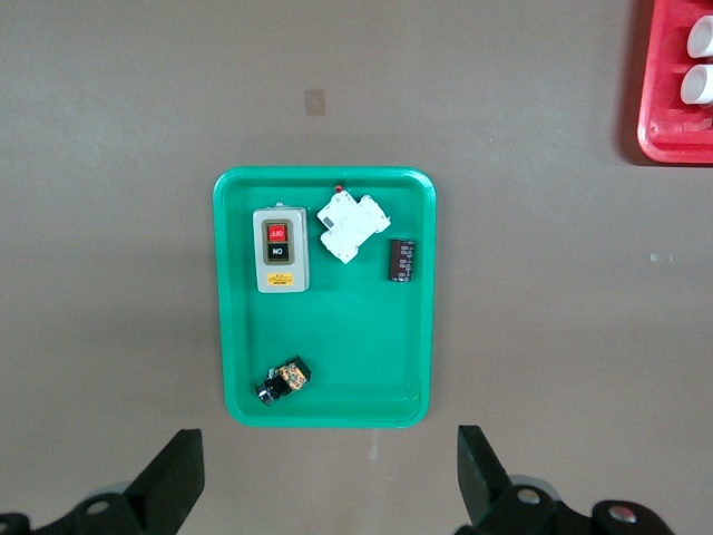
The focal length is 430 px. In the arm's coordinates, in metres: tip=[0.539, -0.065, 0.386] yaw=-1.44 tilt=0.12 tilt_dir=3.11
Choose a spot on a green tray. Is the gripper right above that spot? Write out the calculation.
Green tray: at (360, 326)
Going straight down, the gripper lands at: (357, 257)
Gap right in the picture ~ 0.002 m
Gap up in the picture ~ -0.090 m
Picture right, in the arm's axes = (cos(yaw), sin(yaw)) = (cos(-1.44), sin(-1.44)) = (0.130, -0.991)
Picture up, in the arm's axes = (-sin(yaw), cos(yaw)) = (0.991, 0.130)
Move = gap right * picture right + gap up * picture up = 0.002 * (0.130, -0.991) + (-0.090) * (0.991, 0.130) = (-0.089, -0.014) m
Goal = tip + move = (0.539, -0.065) + (-0.089, -0.014) = (0.450, -0.079) m
Distance to move = sqrt((-0.089)**2 + (-0.014)**2) = 0.090 m
Lined up (within 0.02 m)? 0.090 >= 0.02, so no
